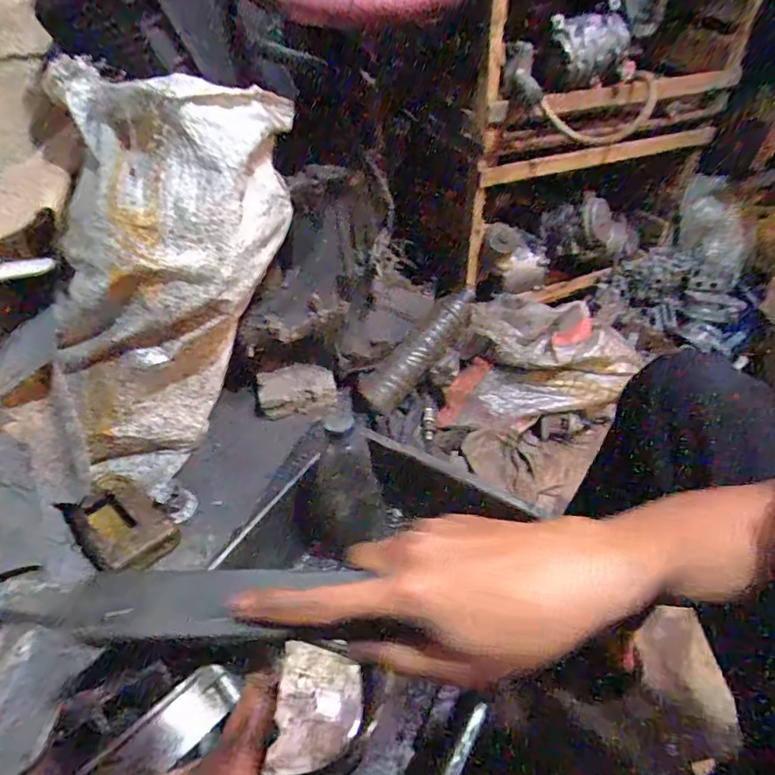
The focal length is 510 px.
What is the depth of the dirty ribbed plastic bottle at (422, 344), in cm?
107.4
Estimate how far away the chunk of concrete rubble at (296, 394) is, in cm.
114.0
